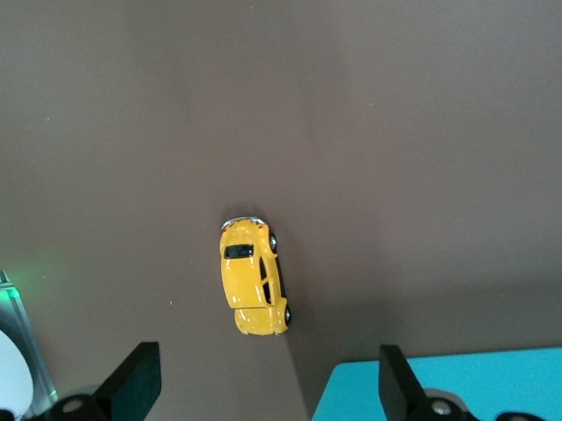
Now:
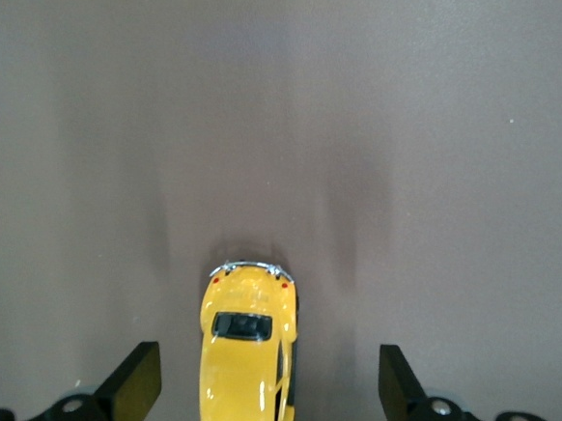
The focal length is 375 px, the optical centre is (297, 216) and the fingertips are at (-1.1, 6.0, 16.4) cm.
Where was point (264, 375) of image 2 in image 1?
[254, 275]
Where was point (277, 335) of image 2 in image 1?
[257, 253]
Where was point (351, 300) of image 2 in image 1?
[304, 231]
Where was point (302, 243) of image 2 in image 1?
[269, 202]
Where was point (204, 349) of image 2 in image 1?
[223, 266]
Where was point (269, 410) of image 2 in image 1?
[262, 294]
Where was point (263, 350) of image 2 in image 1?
[250, 262]
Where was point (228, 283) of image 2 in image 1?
[231, 231]
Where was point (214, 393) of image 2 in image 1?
[230, 287]
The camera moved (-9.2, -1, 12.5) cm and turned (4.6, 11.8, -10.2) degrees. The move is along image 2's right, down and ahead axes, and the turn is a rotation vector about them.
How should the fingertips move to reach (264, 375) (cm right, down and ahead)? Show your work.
Match in image 1: (254, 275)
Lens distortion: small
Corrected for the turn = (254, 275) rotated by (-4.6, -11.8, 10.2) degrees = (158, 294)
Parallax in x = 158 - 264 = -106 px
Pixels from centre = 158 - 297 = -139 px
Depth = (focal length × move right - pixels from centre × move ahead) / parallax = (375 × (-9.2) - (-139) × 12.5) / (-106) = (-3450 - (-1737.5)) / (-106) = -1712.5 / (-106) = 16.2 cm
Right of the camera = (x - centre x) × depth / focal length = (264 - 297) × 16.2 / 375 = -1.4 cm
Down from the camera = (y - centre y) × depth / focal length = (375 - 216) × 16.2 / 375 = 6.9 cm
Offset = (right, down, depth) - fingertips = (-1.4, 6.9, 16.2) - (-1.1, 6.0, 16.4) = (-0.3, 0.9, -0.2) cm
Between the fingers? yes
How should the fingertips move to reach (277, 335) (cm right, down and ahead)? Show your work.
Match in image 1: (257, 253)
Lens distortion: small
Corrected for the turn = (257, 253) rotated by (-4.6, -11.8, 10.2) degrees = (166, 271)
Parallax in x = 166 - 277 = -111 px
Pixels from centre = 166 - 297 = -131 px
Depth = (focal length × move right - pixels from centre × move ahead) / parallax = (375 × (-9.2) - (-131) × 12.5) / (-111) = (-3450 - (-1637.5)) / (-111) = -1812.5 / (-111) = 16.3 cm
Right of the camera = (x - centre x) × depth / focal length = (277 - 297) × 16.3 / 375 = -0.9 cm
Down from the camera = (y - centre y) × depth / focal length = (335 - 216) × 16.3 / 375 = 5.2 cm
Offset = (right, down, depth) - fingertips = (-0.9, 5.2, 16.3) - (-1.1, 6.0, 16.4) = (0.2, -0.8, -0.1) cm
Between the fingers? yes
